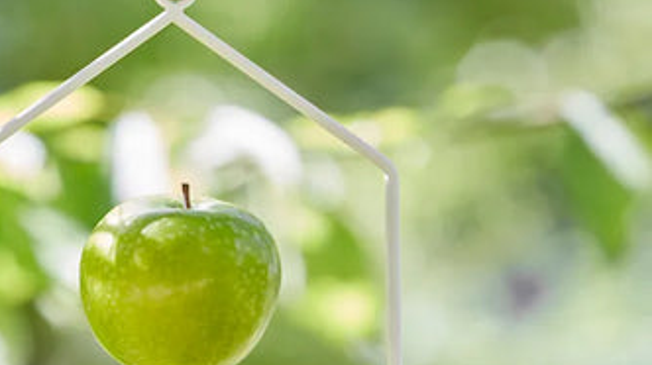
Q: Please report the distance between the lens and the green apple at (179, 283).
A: 85.8cm.
